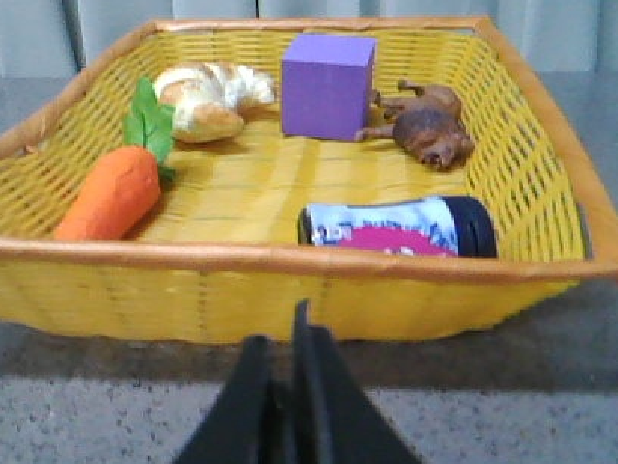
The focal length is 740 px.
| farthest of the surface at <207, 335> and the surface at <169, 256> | the surface at <207, 335> |
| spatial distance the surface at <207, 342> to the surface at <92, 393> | 4.9 centimeters |
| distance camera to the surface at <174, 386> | 30.0 centimeters |
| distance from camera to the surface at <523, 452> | 26.7 centimeters |
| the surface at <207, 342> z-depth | 30.7 centimeters |
